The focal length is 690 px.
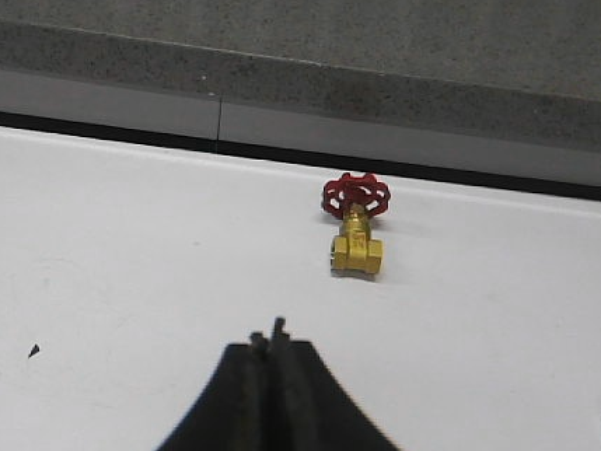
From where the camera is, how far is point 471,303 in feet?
1.611

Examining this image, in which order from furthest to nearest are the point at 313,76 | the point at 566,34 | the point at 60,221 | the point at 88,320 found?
the point at 566,34 → the point at 313,76 → the point at 60,221 → the point at 88,320

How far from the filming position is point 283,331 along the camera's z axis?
44.0cm

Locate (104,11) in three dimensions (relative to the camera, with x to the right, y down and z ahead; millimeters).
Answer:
(-158, -172, 549)

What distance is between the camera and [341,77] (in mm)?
538

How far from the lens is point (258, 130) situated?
580mm

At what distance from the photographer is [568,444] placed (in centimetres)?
41.1

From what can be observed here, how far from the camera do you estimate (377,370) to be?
432 mm

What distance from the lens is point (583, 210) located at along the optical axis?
1.961 feet

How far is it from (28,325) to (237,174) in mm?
218

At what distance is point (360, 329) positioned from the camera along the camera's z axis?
0.456 meters

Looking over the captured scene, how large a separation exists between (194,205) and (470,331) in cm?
22.4

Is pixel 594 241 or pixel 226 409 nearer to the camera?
pixel 226 409

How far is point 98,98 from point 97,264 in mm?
163

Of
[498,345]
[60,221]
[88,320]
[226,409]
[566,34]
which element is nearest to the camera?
[226,409]

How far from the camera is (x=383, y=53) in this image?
0.559 m

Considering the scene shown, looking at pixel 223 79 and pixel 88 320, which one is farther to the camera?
pixel 223 79

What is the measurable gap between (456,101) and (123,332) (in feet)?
1.017

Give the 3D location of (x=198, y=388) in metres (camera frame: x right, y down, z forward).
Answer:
(-0.060, 0.096, 0.402)

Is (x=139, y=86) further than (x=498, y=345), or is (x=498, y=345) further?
(x=139, y=86)

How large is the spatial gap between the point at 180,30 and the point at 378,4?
198mm

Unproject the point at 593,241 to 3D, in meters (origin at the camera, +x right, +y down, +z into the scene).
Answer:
(0.234, 0.013, 0.567)

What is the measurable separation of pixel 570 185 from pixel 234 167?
289 millimetres
